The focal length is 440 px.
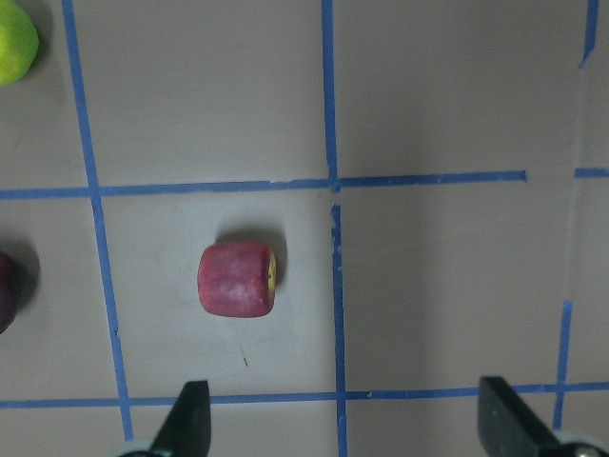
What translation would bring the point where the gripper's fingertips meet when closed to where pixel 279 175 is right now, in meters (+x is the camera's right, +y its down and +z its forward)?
(-0.040, -0.112, 0.281)

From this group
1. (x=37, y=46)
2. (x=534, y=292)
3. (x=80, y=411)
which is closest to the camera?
(x=37, y=46)

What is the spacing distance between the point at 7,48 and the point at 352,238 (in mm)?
351

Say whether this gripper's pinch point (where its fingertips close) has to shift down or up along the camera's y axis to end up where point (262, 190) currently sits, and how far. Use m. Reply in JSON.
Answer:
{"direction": "up", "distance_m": 0.097}

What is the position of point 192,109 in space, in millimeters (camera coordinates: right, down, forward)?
(-111, -118, 428)

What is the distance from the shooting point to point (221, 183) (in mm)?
443

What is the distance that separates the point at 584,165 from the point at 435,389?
281mm

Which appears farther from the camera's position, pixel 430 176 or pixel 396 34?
pixel 430 176

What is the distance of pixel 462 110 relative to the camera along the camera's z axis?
426mm

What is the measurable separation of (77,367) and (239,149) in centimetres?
30.2

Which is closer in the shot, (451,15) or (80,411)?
(451,15)

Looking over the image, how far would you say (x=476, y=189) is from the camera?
1.449 ft

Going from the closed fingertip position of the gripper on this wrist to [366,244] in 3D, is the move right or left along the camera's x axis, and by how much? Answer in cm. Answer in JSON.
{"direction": "right", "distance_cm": 4.9}

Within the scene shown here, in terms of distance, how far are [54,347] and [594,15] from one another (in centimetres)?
63.8

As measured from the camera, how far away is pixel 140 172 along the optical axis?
1.448 ft

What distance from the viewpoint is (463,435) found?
501mm

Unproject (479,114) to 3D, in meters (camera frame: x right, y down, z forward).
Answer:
(0.166, -0.112, 0.426)

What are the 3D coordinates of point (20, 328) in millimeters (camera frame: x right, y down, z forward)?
(-312, 107, 478)

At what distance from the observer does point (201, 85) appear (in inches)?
16.65

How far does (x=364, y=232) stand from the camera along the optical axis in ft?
1.485

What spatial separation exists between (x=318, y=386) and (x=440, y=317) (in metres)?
0.153

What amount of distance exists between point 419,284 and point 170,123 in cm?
30.0

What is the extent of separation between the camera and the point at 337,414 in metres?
0.497

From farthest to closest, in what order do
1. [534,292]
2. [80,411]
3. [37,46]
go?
[80,411] → [534,292] → [37,46]

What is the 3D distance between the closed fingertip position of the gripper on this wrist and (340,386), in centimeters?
35.0

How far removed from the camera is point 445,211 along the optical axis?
447 millimetres
